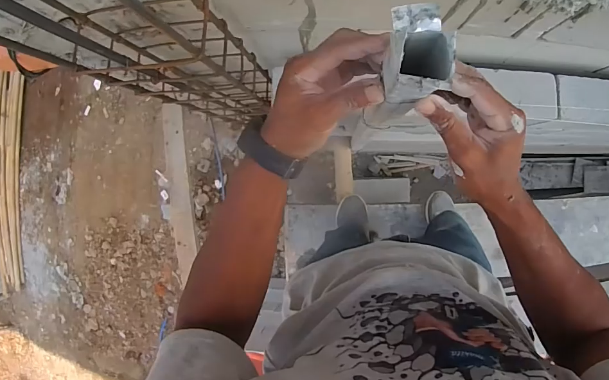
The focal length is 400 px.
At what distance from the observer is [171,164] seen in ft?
3.350

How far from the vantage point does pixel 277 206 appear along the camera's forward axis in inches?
15.81

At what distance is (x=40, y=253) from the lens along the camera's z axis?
3.508 m

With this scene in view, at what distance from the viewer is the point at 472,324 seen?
1.227 ft

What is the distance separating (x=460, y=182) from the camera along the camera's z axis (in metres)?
0.327

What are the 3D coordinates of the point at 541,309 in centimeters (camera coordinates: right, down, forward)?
(24.8, 13.7, 35.5)

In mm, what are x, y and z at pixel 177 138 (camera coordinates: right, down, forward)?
(-341, -130, 1012)

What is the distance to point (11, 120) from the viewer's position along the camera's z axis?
343.8 centimetres

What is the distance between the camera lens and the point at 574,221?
1302 mm

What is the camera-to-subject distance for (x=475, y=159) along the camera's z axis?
31.0 centimetres

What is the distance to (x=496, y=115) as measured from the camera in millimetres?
292

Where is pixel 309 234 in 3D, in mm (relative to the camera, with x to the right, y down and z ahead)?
(16, 159, 1409)
